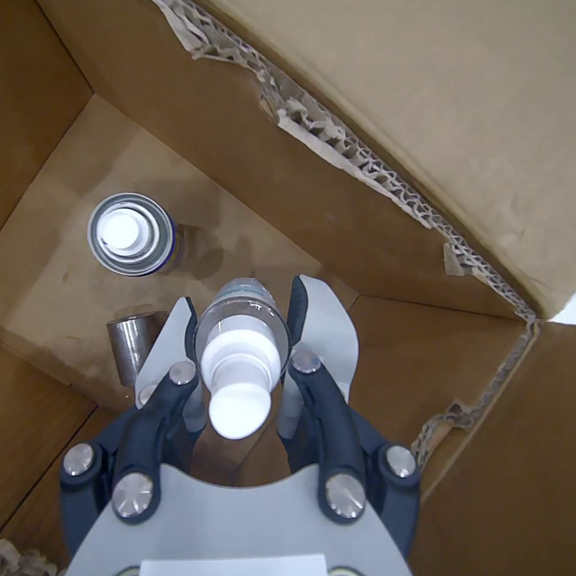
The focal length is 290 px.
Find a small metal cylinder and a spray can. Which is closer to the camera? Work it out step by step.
Small metal cylinder: pixel (133, 343), depth ≈ 21.6 cm
Spray can: pixel (131, 240), depth ≈ 13.8 cm
Comparison: 13.8 < 21.6
Closer to the camera: spray can
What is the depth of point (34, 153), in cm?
20.2
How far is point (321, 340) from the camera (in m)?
0.098
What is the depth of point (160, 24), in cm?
9.7
